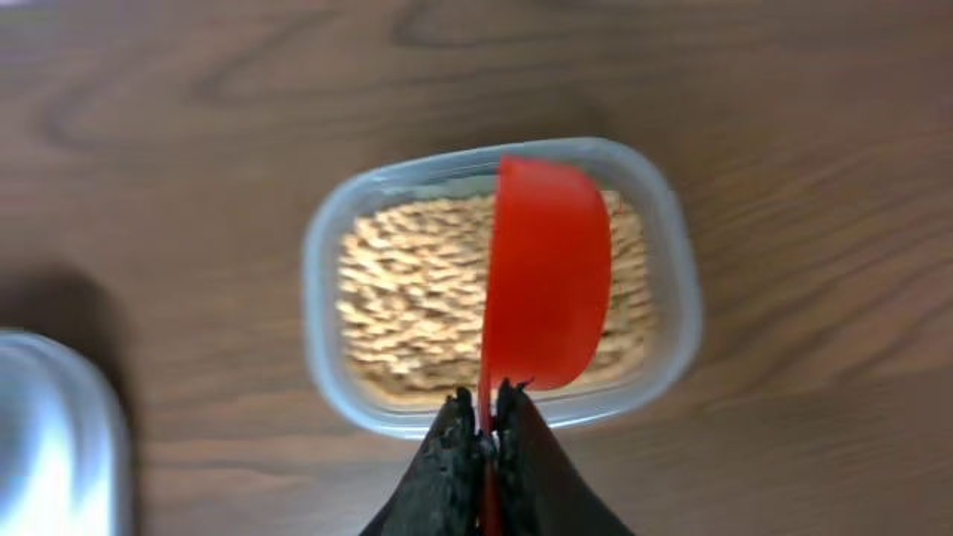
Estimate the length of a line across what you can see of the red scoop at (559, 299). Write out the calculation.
True size ≈ 2.8 cm
Endpoints: (487, 292), (606, 304)
Size in the image = √((606 - 487)² + (304 - 292)²) = 120 px
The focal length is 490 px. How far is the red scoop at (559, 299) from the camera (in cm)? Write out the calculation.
Distance = focal length × true size / size in the image = 490 × 2.8 / 120 = 11.4 cm
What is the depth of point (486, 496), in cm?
6.4
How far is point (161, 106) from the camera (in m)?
0.31
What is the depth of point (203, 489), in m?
0.26
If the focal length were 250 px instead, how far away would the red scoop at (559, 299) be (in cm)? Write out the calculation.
Distance = focal length × true size / size in the image = 250 × 2.8 / 120 = 5.8 cm
